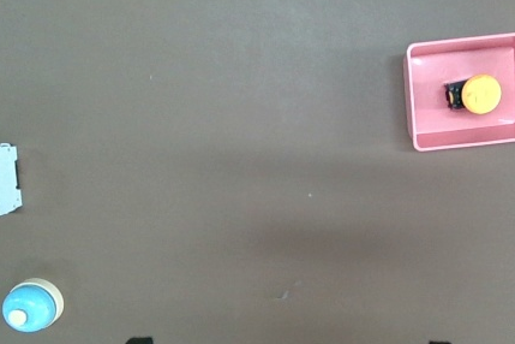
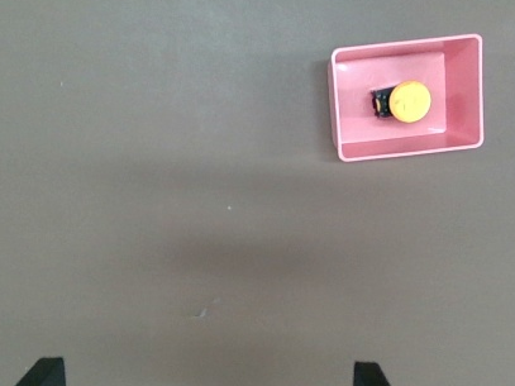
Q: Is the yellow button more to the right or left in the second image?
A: right
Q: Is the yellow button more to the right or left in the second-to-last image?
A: right
